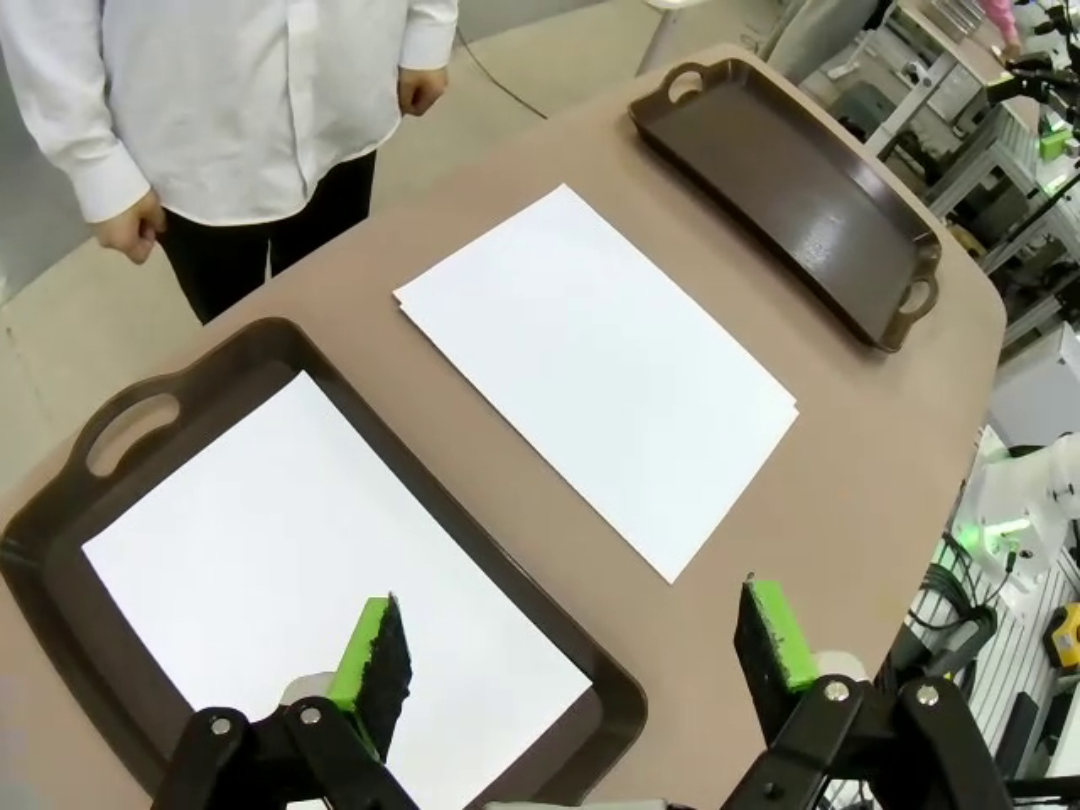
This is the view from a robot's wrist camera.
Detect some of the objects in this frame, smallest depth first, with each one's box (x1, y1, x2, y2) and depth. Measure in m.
brown plastic tray: [0, 319, 646, 805]; 0.308 m
white paper sheet: [84, 375, 589, 810]; 0.359 m
white paper sheet: [397, 186, 796, 582]; 0.489 m
brown plastic tray: [629, 59, 940, 353]; 0.668 m

